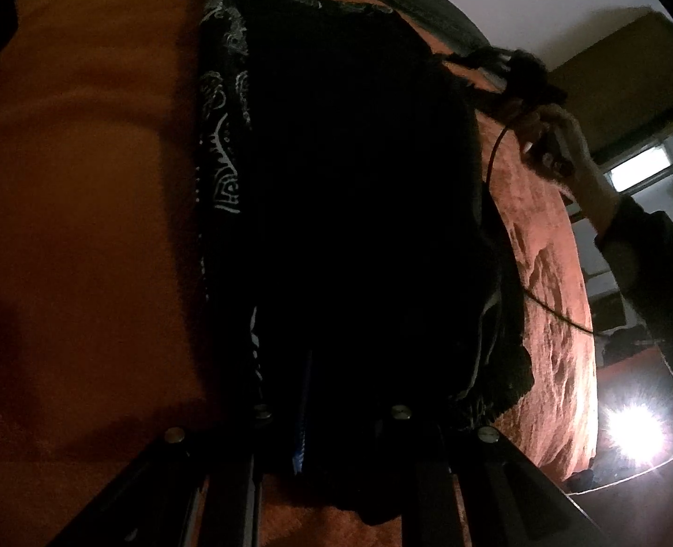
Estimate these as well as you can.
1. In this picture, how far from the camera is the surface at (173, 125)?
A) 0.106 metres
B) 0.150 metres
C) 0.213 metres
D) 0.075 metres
A
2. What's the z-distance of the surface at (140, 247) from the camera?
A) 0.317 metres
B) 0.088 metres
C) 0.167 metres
B
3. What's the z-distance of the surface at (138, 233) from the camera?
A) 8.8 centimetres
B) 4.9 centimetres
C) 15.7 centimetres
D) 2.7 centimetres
A
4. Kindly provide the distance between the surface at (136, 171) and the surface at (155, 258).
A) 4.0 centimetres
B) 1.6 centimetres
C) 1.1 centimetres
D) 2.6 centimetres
A
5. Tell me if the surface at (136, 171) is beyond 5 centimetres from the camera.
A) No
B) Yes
B
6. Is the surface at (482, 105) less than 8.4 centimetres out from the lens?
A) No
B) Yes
A
